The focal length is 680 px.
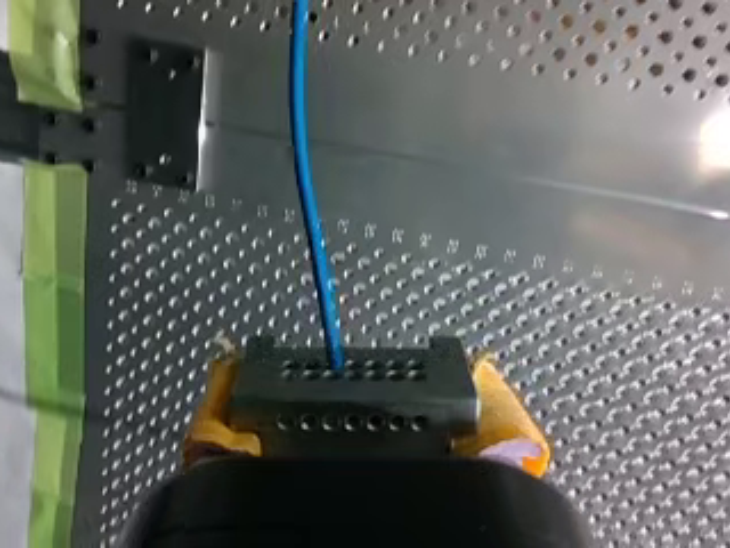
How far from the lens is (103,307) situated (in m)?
0.536

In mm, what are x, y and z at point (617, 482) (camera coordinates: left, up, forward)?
(-192, -159, 527)

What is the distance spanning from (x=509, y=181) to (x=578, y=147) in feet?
0.157

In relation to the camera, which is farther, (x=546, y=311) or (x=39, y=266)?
(x=39, y=266)

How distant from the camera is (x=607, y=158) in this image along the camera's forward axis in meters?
0.458

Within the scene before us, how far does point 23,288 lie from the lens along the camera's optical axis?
54.1 centimetres

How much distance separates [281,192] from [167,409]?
0.686ft

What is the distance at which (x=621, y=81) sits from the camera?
0.443 metres

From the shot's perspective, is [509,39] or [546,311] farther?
[546,311]

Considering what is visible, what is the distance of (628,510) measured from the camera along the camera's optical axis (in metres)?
0.532

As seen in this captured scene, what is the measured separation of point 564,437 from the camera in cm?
52.1

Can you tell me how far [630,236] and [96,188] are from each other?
382 millimetres

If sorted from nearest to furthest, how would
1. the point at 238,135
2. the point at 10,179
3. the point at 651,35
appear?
the point at 651,35 < the point at 238,135 < the point at 10,179

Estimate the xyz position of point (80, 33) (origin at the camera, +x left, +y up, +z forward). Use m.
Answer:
(0.196, 0.166, 0.475)

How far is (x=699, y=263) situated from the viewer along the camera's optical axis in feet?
1.544

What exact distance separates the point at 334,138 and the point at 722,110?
0.246 m

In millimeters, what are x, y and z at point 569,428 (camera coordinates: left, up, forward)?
(-153, -115, 518)

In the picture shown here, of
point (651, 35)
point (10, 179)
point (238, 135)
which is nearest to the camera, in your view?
point (651, 35)

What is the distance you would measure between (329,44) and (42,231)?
0.263 metres

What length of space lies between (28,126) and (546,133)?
370 mm

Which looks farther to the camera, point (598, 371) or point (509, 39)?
point (598, 371)

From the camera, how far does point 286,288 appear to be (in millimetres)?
513

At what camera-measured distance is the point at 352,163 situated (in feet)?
1.572
